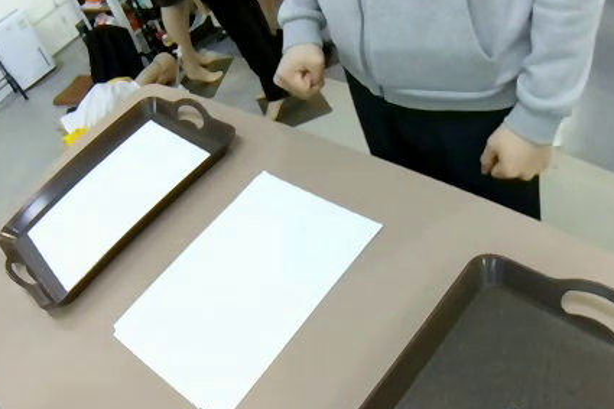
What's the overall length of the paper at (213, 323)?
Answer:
29.5 centimetres
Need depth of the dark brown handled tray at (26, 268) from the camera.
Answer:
71.5 centimetres
